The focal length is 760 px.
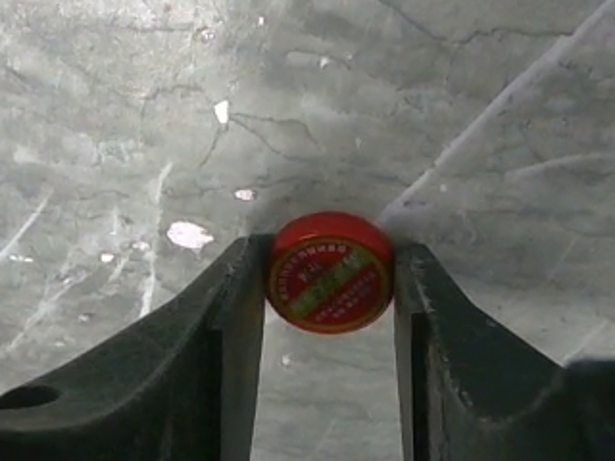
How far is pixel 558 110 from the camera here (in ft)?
0.425

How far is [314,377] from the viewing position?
0.569 feet

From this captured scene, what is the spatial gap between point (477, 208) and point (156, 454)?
81 mm

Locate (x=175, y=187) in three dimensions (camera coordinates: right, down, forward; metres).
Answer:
(-0.025, -0.008, 0.146)

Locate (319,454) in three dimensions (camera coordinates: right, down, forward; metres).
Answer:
(0.003, 0.054, 0.188)

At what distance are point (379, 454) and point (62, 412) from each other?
129 mm

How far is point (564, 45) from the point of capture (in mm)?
123

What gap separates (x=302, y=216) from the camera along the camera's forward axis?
0.484 ft

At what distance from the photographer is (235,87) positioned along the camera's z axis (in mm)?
133

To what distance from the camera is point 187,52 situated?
130 mm

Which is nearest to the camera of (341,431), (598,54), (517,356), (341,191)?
(517,356)

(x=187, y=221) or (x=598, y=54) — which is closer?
(x=598, y=54)

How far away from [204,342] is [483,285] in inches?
2.69

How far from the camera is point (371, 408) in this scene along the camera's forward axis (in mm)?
177

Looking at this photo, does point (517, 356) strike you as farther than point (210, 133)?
No

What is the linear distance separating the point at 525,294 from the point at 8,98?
4.20 inches

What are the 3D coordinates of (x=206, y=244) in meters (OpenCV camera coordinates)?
(-0.020, 0.003, 0.154)

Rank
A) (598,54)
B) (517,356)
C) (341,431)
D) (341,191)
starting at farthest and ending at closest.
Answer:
(341,431)
(341,191)
(598,54)
(517,356)

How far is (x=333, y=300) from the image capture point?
5.88 inches

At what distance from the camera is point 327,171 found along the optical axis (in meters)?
0.141

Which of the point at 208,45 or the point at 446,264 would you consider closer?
the point at 208,45

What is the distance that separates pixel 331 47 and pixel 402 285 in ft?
0.142

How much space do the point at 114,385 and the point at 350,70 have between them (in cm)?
7.0
